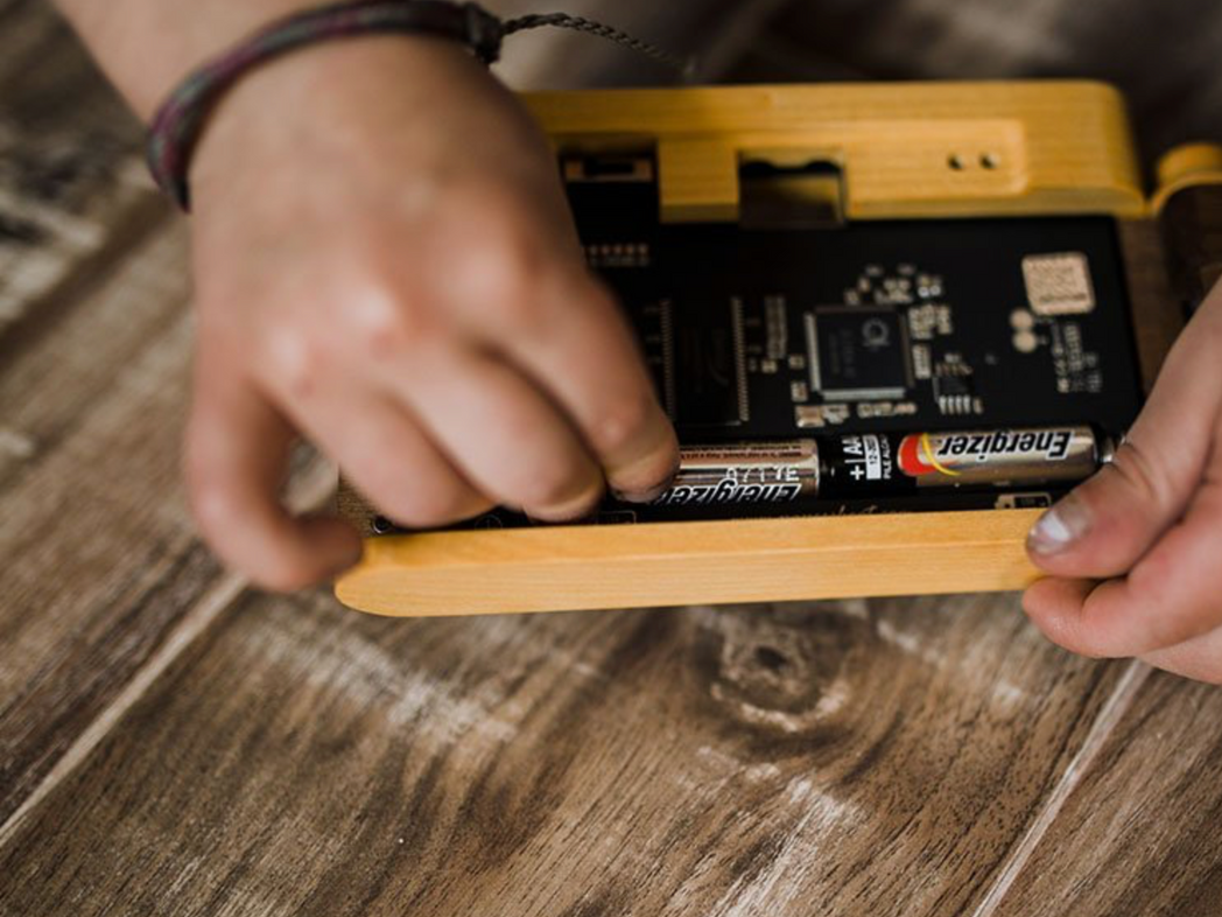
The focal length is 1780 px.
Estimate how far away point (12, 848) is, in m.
0.384
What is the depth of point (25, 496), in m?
0.422
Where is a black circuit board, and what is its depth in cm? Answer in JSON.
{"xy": [859, 329], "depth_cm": 40.8}
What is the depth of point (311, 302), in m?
0.306
